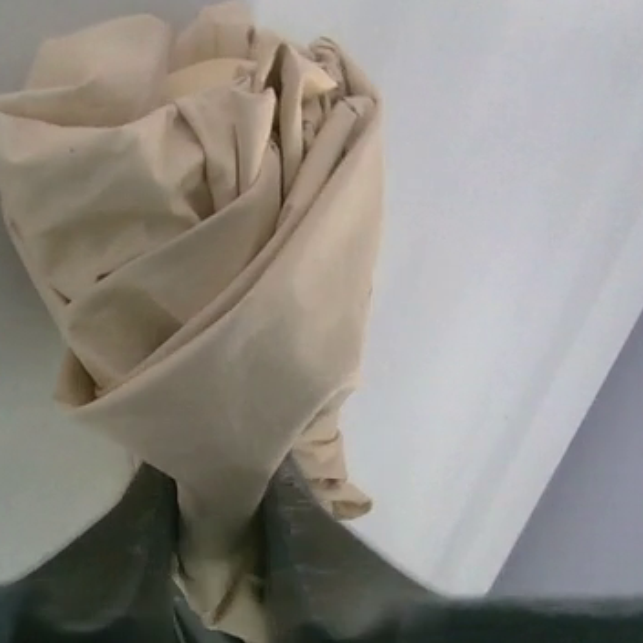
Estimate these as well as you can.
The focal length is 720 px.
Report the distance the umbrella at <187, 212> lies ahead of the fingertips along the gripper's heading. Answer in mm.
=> 5
